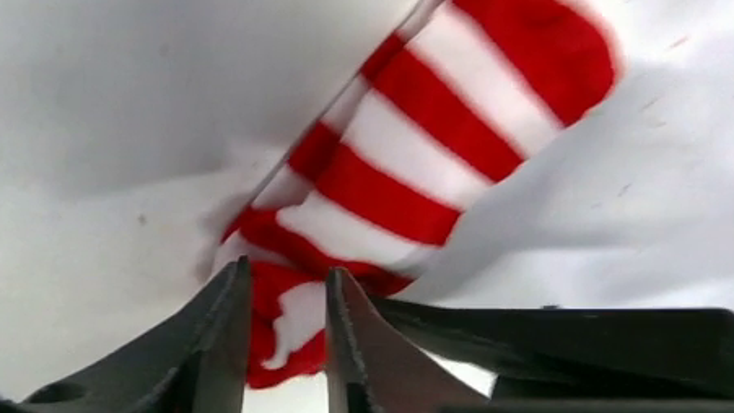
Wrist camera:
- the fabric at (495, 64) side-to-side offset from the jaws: Right 5.6cm.
